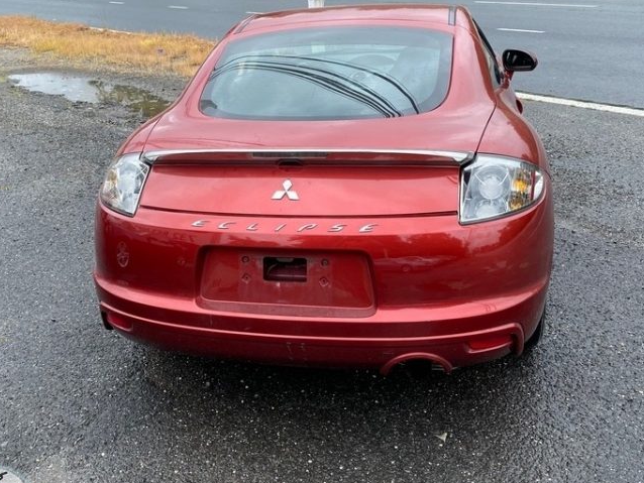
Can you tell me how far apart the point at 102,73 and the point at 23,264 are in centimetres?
712

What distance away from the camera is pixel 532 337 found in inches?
116

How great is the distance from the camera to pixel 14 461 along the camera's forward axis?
2.70 meters

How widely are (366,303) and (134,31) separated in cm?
1438

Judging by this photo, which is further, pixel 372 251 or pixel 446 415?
pixel 446 415

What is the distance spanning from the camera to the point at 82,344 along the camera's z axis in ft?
11.4

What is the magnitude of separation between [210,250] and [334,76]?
115 cm

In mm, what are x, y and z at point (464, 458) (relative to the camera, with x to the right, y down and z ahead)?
(501, 763, 2726)

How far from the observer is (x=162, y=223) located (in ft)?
8.80

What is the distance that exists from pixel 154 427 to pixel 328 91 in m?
1.56

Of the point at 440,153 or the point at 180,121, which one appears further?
the point at 180,121

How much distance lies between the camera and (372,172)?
2.61m

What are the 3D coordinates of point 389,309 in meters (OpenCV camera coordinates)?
(0.22, 0.23, 2.55)

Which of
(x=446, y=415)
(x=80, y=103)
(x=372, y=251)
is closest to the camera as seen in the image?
(x=372, y=251)

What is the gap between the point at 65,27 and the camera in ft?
52.5

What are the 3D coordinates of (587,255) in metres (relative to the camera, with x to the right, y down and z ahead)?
(1.49, 0.07, 4.31)

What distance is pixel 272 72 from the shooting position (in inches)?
135

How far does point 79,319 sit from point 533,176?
7.50 ft

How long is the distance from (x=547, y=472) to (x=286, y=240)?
46.9 inches

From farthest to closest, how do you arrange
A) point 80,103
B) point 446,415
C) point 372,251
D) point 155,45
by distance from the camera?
point 155,45 → point 80,103 → point 446,415 → point 372,251

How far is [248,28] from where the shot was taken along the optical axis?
3.93 m

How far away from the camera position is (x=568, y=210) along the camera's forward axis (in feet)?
16.3

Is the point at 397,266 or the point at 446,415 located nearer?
the point at 397,266
